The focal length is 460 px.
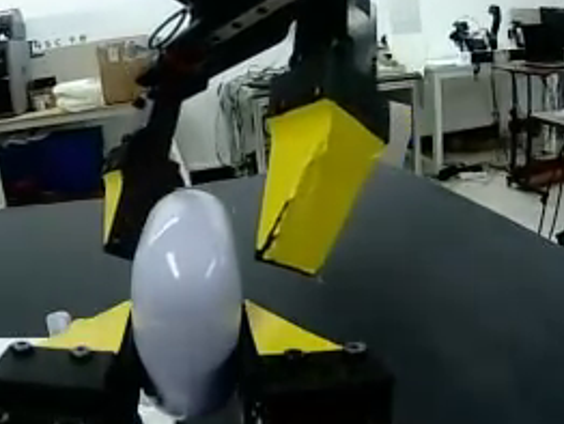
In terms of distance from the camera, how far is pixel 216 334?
3.81 inches

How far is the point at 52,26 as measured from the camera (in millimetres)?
2547

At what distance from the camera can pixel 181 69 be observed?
0.632ft

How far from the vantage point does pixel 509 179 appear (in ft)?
8.95

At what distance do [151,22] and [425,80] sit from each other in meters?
1.84

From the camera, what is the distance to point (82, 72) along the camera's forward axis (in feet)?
8.55

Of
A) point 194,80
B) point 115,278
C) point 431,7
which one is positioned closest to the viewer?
point 194,80

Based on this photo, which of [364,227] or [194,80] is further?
[364,227]

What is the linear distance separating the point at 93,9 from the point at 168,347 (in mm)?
3064

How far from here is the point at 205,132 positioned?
116.84 inches

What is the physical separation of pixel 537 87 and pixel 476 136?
2.319 feet

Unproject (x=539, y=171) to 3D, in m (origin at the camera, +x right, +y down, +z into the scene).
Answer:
(1.728, -0.192, 2.679)

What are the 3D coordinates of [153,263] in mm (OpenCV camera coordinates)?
(-27, 12, 96)

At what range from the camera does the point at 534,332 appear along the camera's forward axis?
27.6 cm

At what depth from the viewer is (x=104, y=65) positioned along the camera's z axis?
214.2cm

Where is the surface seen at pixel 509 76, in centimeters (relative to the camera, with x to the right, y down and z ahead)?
(187.2, -98.4, 322.4)

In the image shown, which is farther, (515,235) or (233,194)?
(233,194)

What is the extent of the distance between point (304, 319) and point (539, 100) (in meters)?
3.30

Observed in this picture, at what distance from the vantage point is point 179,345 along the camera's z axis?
0.09 metres

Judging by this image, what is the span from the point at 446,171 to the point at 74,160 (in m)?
2.48

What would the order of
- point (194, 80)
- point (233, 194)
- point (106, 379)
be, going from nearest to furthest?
point (106, 379) → point (194, 80) → point (233, 194)

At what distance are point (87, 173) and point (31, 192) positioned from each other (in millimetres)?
379
